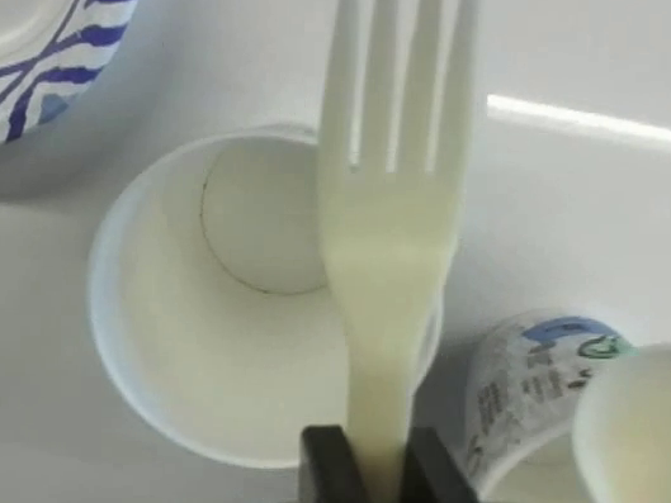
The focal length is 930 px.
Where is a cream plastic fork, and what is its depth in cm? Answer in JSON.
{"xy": [392, 221], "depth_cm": 15.8}
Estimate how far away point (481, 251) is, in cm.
32.9
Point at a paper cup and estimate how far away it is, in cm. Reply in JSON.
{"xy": [203, 355], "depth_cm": 26.9}
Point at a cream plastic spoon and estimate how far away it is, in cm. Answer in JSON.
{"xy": [653, 423], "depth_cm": 21.6}
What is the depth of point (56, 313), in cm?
35.9
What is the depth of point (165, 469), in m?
0.380
